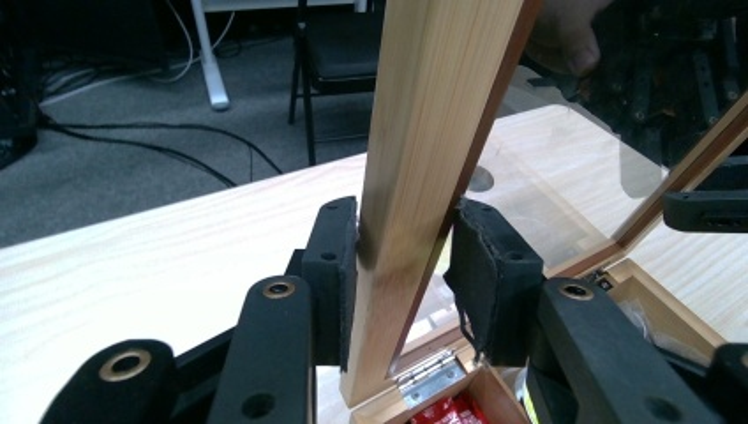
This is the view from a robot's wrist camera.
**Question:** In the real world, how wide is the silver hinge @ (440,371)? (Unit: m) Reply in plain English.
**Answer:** I'd say 0.015 m.

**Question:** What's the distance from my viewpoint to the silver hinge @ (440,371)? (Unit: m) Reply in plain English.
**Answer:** Around 0.209 m.

